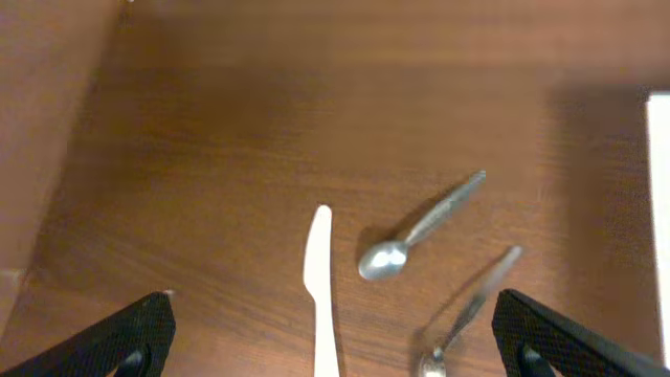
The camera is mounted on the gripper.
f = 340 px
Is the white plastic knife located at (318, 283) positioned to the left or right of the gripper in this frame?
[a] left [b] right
a
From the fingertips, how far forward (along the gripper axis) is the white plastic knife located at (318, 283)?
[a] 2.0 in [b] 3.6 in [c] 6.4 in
c
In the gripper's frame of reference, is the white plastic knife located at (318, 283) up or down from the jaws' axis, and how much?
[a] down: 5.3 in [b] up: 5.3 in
a
